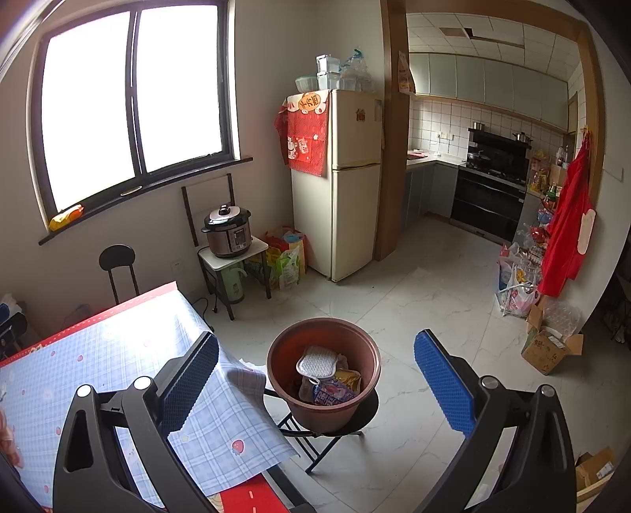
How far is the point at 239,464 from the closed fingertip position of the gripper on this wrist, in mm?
350

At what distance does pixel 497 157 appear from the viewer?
2.192 meters

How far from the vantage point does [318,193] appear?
1.591 metres

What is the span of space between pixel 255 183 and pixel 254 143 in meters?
0.302

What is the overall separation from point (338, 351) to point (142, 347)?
53.6 cm

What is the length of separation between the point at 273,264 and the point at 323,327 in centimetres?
115.9

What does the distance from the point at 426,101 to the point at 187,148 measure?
10.698 feet

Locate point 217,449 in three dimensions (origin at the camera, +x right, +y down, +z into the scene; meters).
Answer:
(-0.166, 0.323, 0.302)

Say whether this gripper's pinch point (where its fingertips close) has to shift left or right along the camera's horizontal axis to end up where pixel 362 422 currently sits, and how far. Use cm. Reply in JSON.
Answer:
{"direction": "right", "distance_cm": 14.3}

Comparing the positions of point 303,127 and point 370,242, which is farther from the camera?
point 370,242

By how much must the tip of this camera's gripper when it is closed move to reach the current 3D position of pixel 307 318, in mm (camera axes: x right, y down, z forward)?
(-42, 333, 1452)

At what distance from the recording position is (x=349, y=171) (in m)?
1.455

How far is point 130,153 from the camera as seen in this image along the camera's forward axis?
1.092 metres

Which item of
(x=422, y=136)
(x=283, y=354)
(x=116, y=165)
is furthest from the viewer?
(x=422, y=136)

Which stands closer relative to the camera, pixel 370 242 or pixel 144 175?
pixel 144 175

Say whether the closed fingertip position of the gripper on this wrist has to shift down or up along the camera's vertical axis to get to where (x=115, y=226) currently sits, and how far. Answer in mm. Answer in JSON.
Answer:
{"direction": "up", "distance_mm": 252}

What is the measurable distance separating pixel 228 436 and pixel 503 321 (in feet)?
6.332

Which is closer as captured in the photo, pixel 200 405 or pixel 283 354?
pixel 200 405

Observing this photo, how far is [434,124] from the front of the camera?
110.89 inches

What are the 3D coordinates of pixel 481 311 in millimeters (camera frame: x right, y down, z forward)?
(1289, 377, 1514)

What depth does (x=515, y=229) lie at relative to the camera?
6.955ft

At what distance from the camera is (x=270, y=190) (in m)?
1.833

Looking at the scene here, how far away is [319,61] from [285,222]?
133.7 cm

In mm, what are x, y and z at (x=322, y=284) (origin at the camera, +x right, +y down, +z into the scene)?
(68, 172, 1867)

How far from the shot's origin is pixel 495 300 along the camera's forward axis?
1598 millimetres

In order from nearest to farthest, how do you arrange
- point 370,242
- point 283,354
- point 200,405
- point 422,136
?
1. point 200,405
2. point 283,354
3. point 370,242
4. point 422,136

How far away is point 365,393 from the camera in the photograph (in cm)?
43.3
